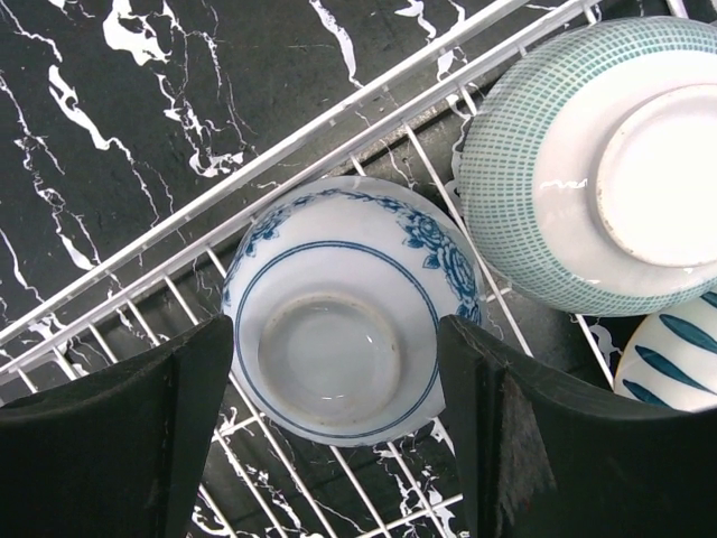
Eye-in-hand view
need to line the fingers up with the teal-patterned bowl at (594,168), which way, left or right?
To center on the teal-patterned bowl at (594,168), the arm must translate right.
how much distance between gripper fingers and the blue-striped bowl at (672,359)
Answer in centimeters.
The distance separating the blue-striped bowl at (672,359) from the fingertips is 12.6 centimeters.
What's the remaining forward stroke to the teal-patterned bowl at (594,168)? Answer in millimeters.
Only counting the approach direction, the teal-patterned bowl at (594,168) is forward of the fingertip plane by 21 millimeters.
